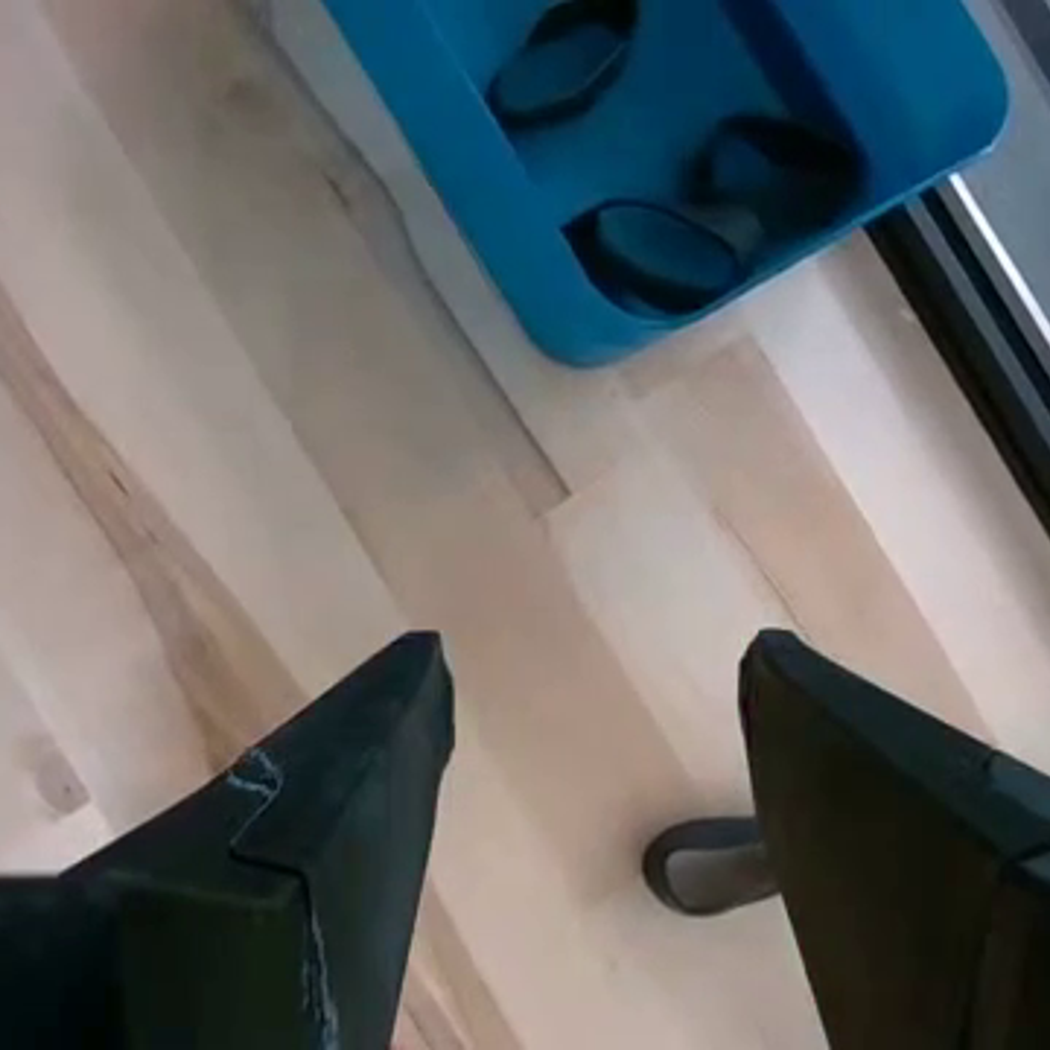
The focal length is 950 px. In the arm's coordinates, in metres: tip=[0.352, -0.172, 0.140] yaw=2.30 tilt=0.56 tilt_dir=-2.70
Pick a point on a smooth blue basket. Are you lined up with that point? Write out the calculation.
Smooth blue basket: pixel (879, 68)
Going straight down, the gripper lands at: (464, 680)
Offset right in the picture ~ 0.108 m
Offset up in the picture ~ 0.165 m
Picture right, in the arm's axes = (cos(yaw), sin(yaw)) = (cos(2.30), sin(2.30)) = (-0.666, 0.746)
Picture up, in the arm's axes = (-sin(yaw), cos(yaw)) = (-0.746, -0.666)
Move = offset right * picture right + offset up * picture up = 0.108 * (-0.666, 0.746) + 0.165 * (-0.746, -0.666) = (-0.195, -0.029) m
Target = tip + move = (0.352, -0.172) + (-0.195, -0.029) = (0.157, -0.201) m
Distance to move = sqrt((-0.195)**2 + (-0.029)**2) = 0.197 m
Lined up (within 0.02 m)? 0.197 >= 0.02, so no
